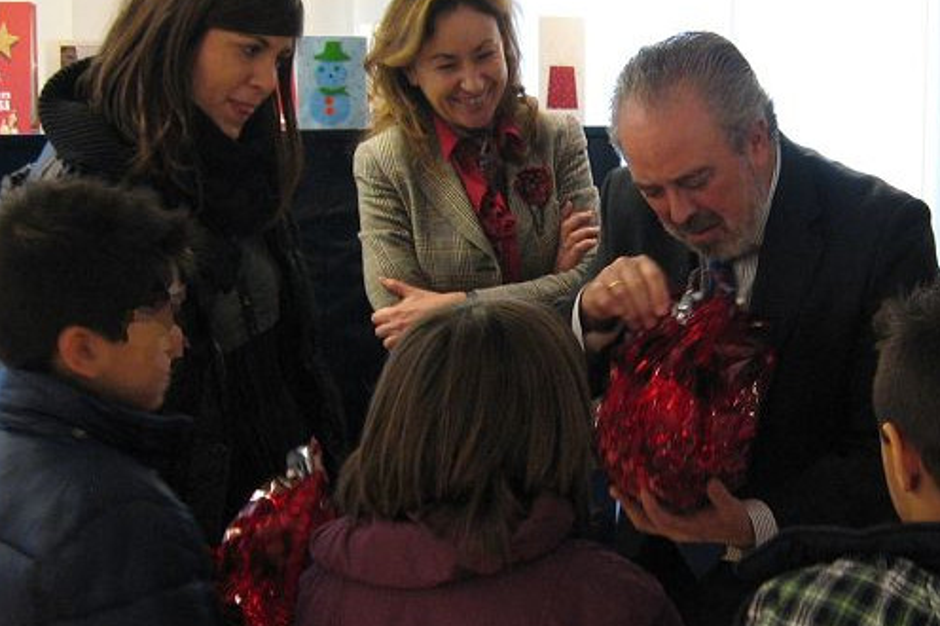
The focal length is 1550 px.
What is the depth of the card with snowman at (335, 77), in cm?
308.0
